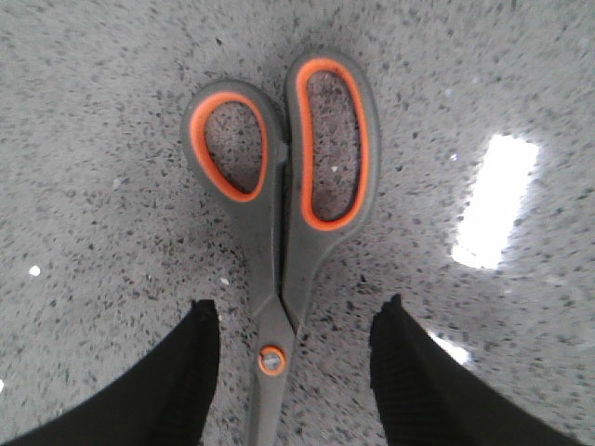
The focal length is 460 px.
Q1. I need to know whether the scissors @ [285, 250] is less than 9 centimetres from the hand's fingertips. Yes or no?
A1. Yes

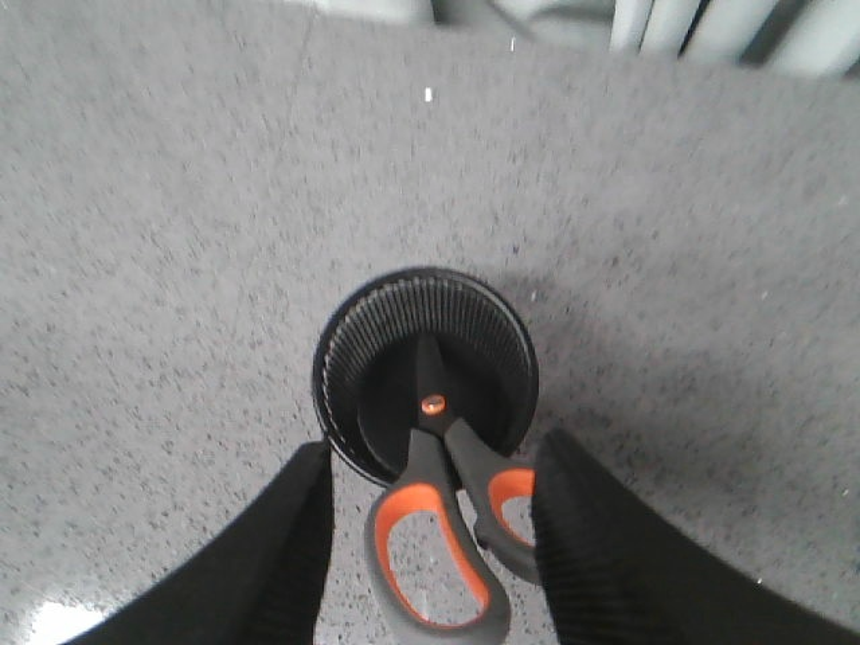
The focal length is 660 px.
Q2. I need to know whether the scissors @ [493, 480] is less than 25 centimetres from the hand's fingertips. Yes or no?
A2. Yes

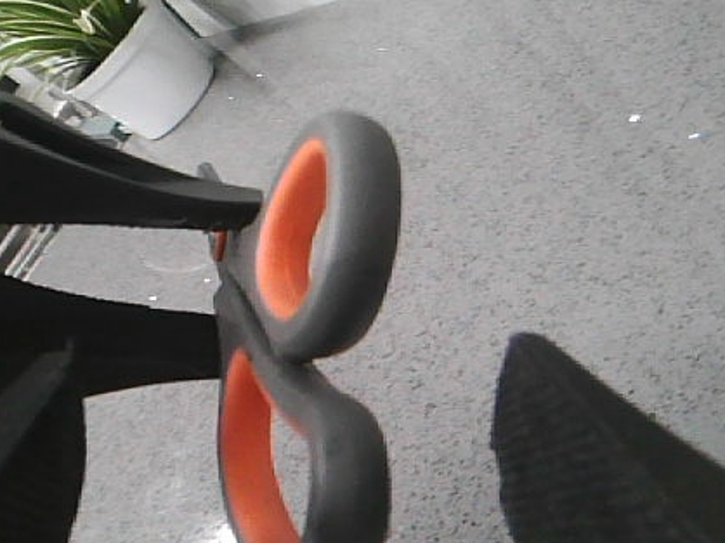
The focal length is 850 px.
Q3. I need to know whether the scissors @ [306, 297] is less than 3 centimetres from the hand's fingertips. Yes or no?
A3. Yes

